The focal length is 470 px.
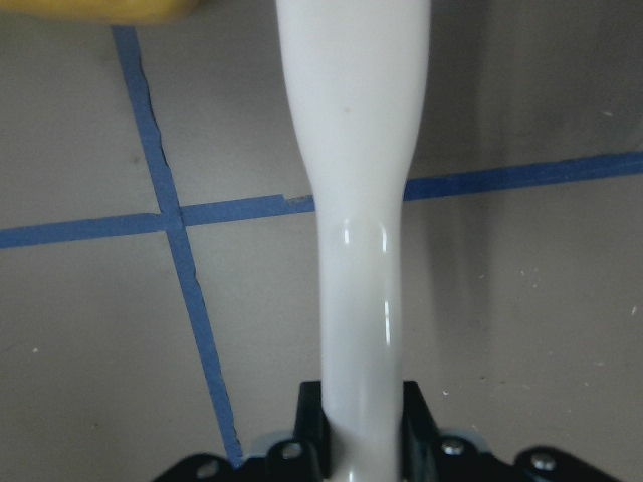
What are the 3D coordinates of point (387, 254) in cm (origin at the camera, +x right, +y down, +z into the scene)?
(1.7, 0.3, 12.3)

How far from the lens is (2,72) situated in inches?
7.94

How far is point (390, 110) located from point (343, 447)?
0.089 metres

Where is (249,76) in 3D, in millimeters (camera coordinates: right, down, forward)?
(-31, -70, 196)

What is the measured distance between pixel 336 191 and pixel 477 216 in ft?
0.367

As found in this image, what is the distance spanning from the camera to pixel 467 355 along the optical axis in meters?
0.239

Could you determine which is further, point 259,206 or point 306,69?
point 259,206

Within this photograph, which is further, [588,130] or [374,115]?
[588,130]

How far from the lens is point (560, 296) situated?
22.3 cm

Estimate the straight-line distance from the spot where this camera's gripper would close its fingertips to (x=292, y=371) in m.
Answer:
0.094

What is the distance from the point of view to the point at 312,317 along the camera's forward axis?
23.7 cm

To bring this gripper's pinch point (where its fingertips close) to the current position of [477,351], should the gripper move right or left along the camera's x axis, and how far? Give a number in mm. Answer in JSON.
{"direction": "right", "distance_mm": 67}

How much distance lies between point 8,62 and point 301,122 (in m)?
0.159

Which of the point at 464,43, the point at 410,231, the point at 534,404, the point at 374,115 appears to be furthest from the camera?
the point at 534,404

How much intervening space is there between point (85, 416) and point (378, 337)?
0.743ft

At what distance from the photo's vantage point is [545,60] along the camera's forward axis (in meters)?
0.186

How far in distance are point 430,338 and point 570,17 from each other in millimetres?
153

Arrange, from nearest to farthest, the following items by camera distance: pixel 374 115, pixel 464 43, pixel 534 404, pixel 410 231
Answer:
pixel 374 115, pixel 464 43, pixel 410 231, pixel 534 404

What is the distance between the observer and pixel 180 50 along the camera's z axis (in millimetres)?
194

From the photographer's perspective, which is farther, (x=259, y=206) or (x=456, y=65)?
(x=259, y=206)

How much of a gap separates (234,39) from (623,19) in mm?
153

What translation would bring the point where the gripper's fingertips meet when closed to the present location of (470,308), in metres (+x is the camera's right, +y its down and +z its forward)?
(0.060, -0.025, 0.068)

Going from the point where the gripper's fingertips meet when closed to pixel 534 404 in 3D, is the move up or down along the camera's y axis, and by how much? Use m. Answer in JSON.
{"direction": "down", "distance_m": 0.028}

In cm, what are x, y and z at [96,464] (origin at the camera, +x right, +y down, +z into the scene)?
(-13.9, 13.6, 28.5)

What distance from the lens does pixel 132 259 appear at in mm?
231

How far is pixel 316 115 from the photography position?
4.67 inches

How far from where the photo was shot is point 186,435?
0.891 ft
